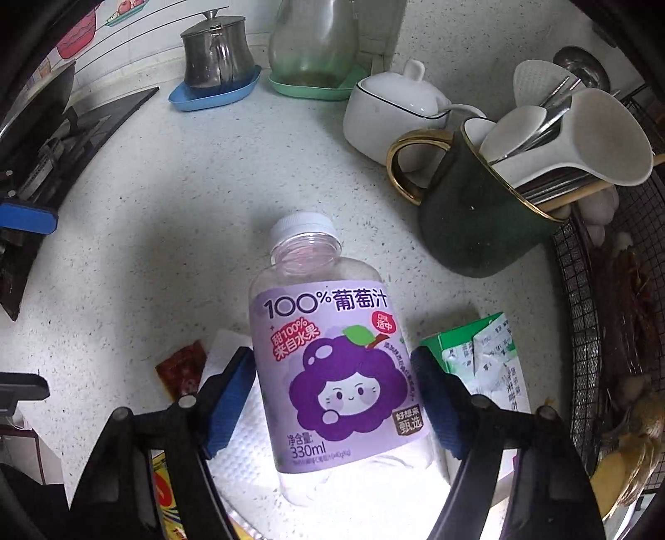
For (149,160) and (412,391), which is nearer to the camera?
(412,391)

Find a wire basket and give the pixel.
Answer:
(603, 316)

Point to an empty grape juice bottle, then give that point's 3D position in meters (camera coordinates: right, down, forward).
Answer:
(333, 366), at (0.000, 0.027, 0.080)

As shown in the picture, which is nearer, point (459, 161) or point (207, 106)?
point (459, 161)

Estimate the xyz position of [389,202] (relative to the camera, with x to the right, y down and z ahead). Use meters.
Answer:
(0.044, -0.065, 0.191)

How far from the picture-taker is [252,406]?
0.12 m

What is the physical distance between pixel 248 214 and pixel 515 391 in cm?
22.0

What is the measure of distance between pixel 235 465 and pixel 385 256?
16.4 cm

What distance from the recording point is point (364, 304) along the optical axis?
0.307 feet

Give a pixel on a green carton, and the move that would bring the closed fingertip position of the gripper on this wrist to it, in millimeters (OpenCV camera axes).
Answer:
[486,357], offset (91, 8, -2)

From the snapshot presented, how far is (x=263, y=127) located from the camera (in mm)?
220

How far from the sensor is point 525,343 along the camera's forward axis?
0.15 m

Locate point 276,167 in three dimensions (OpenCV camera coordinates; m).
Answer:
(-0.049, -0.099, 0.197)

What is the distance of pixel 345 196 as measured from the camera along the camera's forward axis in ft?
0.62

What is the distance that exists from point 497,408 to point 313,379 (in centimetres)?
6.3

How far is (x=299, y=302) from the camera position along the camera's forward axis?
0.297 feet

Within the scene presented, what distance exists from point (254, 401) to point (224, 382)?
1.84 inches

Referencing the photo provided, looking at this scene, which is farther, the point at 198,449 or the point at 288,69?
the point at 288,69

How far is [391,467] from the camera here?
117 millimetres

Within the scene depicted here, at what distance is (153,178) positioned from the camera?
0.605 feet
